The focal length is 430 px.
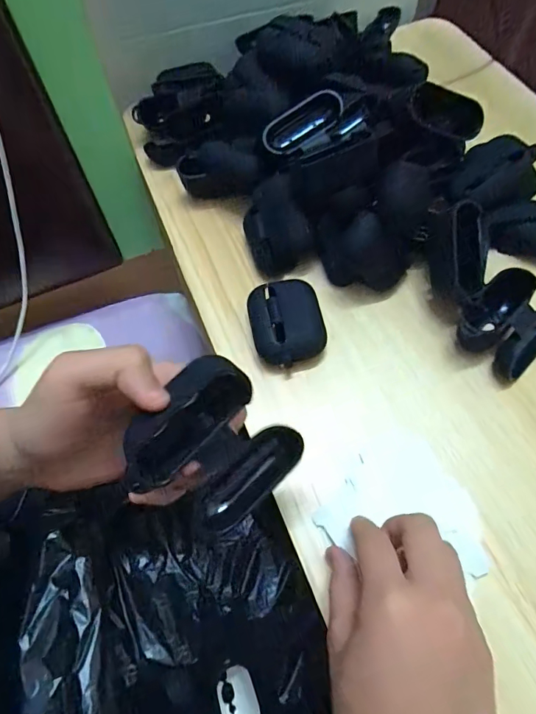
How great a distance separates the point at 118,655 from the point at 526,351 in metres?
0.352

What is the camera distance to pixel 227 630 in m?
0.311

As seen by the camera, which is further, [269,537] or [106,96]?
[106,96]

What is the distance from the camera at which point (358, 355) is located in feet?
1.059

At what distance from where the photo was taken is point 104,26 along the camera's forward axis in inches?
17.49

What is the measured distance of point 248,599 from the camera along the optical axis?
12.36 inches

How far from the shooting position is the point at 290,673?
305 millimetres

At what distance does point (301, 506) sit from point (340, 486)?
28 millimetres

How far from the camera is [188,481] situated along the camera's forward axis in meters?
0.218

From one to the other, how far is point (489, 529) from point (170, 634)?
0.227m

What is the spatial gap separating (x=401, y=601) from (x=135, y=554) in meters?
0.214

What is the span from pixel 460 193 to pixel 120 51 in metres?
0.406

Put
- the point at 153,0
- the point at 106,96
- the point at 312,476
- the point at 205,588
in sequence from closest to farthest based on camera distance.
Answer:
the point at 312,476 → the point at 205,588 → the point at 153,0 → the point at 106,96

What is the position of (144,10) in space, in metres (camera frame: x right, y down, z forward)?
(-0.122, -0.342, 0.428)

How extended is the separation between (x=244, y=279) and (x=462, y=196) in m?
0.183

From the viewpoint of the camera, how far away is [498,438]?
0.951 ft

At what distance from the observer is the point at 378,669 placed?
16.6cm

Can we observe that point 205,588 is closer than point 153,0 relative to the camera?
Yes

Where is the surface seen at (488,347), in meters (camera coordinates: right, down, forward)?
(0.159, -0.007, 0.313)

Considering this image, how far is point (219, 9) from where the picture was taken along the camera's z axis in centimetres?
47.6

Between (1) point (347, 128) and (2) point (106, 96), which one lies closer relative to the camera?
(1) point (347, 128)

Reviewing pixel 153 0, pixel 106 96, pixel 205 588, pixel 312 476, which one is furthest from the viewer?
pixel 106 96

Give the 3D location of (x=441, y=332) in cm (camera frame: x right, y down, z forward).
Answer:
(13.1, -1.9, 32.8)
